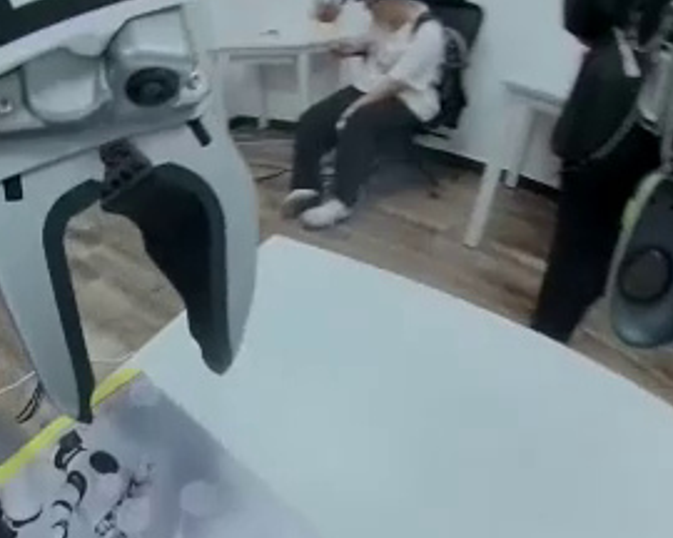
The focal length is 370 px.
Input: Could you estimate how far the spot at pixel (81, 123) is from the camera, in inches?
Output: 4.3 inches
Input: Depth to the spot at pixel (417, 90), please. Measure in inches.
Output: 78.6 inches
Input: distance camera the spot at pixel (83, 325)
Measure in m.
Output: 1.316 metres
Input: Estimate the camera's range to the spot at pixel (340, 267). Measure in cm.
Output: 39.7 centimetres
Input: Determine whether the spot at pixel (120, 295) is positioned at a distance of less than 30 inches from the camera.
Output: nope
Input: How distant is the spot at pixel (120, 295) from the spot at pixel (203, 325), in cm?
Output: 157.7 centimetres
